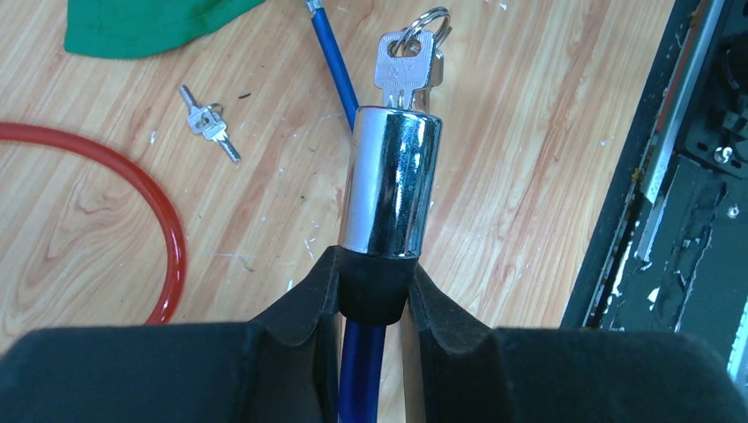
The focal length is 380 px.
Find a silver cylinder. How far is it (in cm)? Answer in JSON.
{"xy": [396, 134], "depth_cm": 9.8}
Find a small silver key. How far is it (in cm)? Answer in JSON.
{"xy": [206, 122], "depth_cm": 28.5}
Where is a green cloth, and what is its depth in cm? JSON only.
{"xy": [117, 28], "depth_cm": 28.4}
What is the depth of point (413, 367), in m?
0.10
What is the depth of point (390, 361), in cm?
29.0
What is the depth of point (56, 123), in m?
0.28
